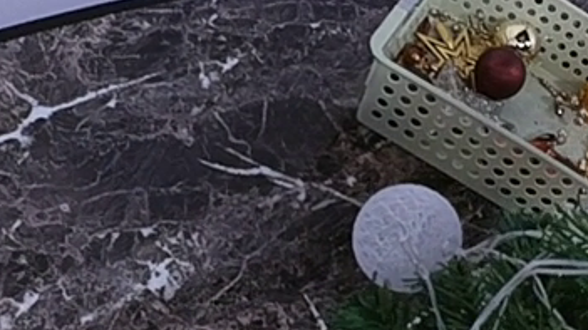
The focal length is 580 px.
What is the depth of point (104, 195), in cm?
37.5
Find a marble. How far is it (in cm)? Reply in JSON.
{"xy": [86, 220], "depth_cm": 36.2}
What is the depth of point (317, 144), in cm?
44.7
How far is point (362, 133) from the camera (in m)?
0.47
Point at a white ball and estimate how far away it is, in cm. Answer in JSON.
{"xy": [406, 232], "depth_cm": 24.6}
